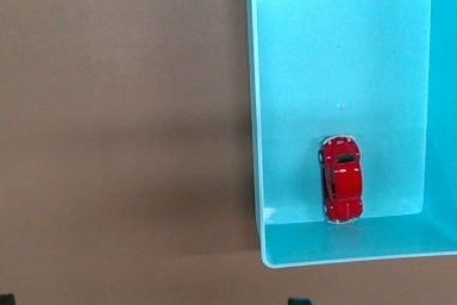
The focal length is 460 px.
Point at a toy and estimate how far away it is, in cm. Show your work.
Position in the image: (340, 153)
Opposite edges: (337, 136), (346, 221)
Size in the image = sqrt((346 - 337)^2 + (221 - 136)^2) = 85 px
Real size: about 10.7 cm
Depth = focal length * real size / size in the image = 460 * 10.7 / 85 = 57.9 cm
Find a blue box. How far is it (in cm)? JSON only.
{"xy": [369, 48], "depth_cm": 56.0}
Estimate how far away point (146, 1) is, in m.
0.545
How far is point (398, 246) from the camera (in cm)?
52.7
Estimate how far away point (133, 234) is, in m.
0.605
